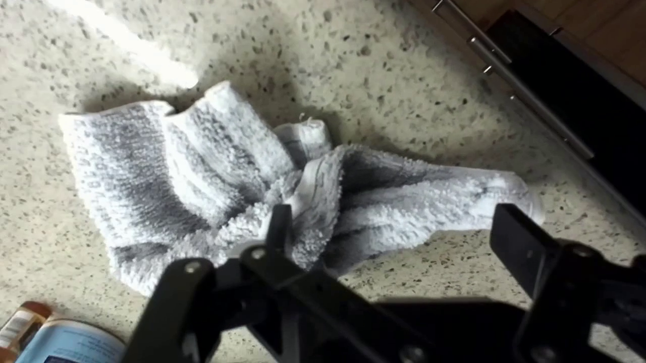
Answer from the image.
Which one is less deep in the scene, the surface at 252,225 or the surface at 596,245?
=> the surface at 252,225
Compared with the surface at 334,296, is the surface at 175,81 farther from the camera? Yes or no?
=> yes
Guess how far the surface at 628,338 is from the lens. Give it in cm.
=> 11.3 cm
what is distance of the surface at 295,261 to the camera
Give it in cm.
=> 16.6 cm
